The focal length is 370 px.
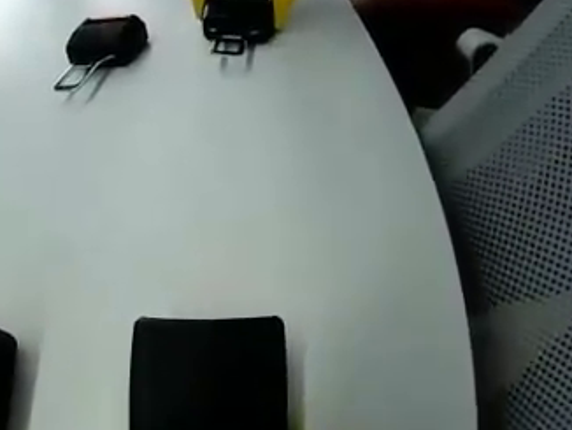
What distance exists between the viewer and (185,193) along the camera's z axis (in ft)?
0.566

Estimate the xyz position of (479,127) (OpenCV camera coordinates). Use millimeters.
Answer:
(116, -53, 194)

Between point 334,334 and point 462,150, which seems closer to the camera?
point 334,334

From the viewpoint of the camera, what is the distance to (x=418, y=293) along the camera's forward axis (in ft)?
0.527

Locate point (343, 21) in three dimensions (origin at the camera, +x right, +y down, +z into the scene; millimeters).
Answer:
(58, -169, 296)

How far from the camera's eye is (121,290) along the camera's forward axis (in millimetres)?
142

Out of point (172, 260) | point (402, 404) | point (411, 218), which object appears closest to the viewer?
point (402, 404)

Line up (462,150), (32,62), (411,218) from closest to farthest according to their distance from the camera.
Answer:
1. (411,218)
2. (462,150)
3. (32,62)

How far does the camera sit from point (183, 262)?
0.153 meters

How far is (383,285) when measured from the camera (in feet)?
0.526

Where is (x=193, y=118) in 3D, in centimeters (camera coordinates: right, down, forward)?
(-5.0, -5.6, 20.3)

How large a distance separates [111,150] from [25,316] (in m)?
0.100

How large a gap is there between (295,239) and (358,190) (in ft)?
0.150

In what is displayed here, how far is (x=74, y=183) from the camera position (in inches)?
6.65

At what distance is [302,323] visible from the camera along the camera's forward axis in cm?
14.6

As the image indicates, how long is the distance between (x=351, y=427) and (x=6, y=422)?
13.9cm

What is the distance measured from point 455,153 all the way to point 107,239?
0.198m

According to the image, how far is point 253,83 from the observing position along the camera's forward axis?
22.6 centimetres

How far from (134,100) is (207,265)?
123mm

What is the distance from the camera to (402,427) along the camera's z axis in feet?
0.417

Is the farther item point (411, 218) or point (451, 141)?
point (451, 141)

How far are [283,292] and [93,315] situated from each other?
80 mm

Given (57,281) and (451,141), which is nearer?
(57,281)
